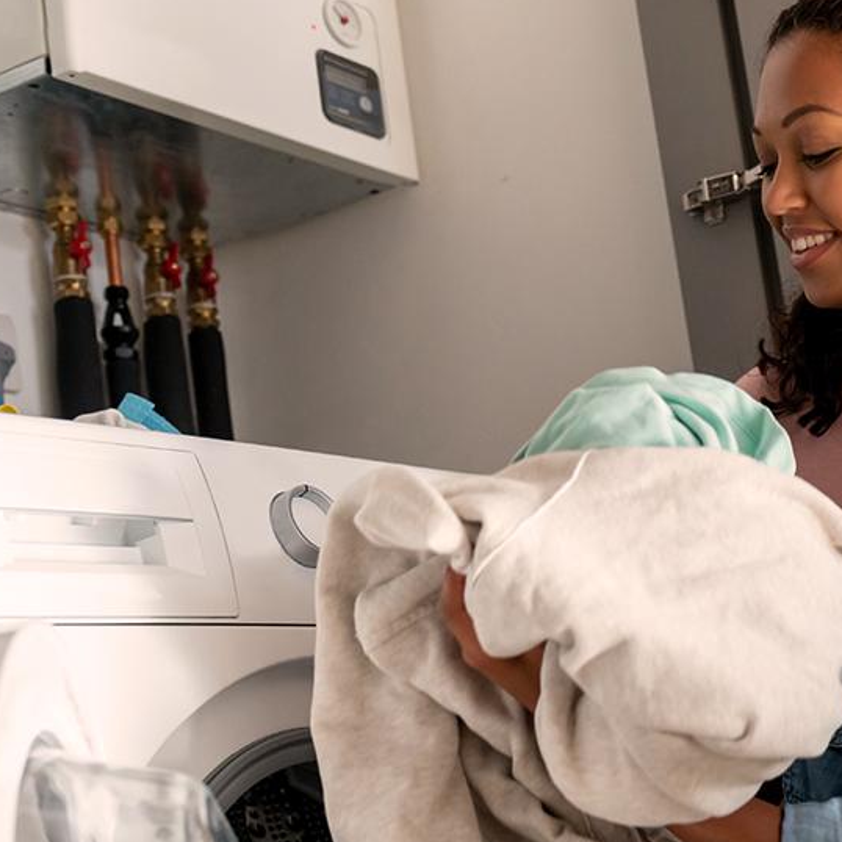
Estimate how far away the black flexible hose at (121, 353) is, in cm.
211.3
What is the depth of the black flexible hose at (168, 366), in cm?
213.1
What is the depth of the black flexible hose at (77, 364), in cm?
203.9
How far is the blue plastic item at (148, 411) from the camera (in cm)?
135.5
